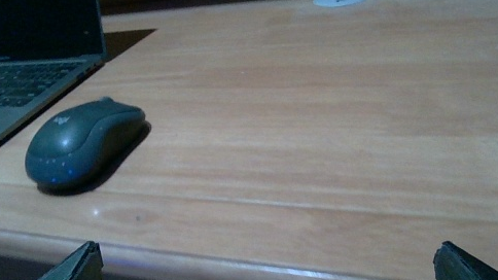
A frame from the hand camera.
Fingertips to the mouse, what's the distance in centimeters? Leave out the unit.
19.8
